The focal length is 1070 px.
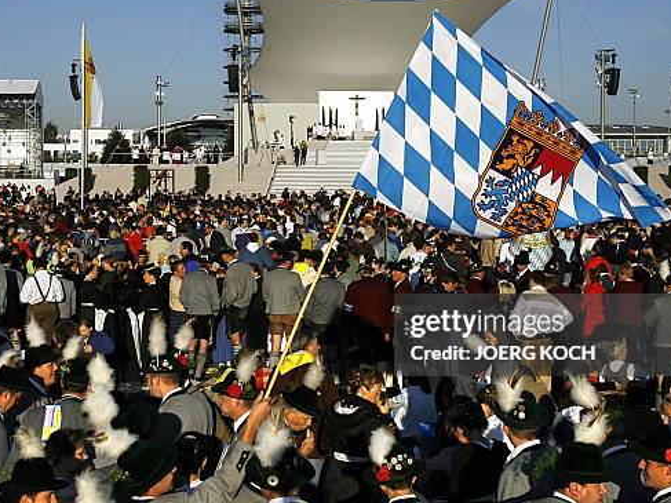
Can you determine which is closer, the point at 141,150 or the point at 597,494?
the point at 597,494

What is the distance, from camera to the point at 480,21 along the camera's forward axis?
50.6m

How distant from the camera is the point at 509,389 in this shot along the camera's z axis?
4616 mm

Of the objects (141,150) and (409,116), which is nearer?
(409,116)

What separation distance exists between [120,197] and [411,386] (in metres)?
17.8

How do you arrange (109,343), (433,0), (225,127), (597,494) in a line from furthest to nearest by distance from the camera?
1. (225,127)
2. (433,0)
3. (109,343)
4. (597,494)

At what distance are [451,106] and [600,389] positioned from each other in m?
1.94

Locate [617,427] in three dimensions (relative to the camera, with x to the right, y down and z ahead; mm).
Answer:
(1346, 841, 5155)

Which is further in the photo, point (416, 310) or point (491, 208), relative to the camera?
point (416, 310)

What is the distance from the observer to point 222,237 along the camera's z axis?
46.2 feet

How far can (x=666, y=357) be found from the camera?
7.82m

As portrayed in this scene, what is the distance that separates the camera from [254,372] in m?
5.20

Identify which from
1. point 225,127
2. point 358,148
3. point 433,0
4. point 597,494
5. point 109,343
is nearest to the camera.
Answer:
point 597,494

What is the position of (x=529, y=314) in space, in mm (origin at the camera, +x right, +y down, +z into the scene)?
(1401, 457, 7782)

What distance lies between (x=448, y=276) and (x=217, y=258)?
10.8 ft

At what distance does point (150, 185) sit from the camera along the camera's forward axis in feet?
112

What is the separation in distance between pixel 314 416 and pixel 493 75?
8.56 feet

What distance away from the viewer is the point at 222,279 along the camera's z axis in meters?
10.9

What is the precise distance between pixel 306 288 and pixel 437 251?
208 centimetres

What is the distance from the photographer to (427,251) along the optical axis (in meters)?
11.5

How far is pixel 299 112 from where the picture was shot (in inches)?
1974

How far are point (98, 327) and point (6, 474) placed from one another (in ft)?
18.2

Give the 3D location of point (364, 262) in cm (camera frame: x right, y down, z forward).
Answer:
(30, 12, 1134)
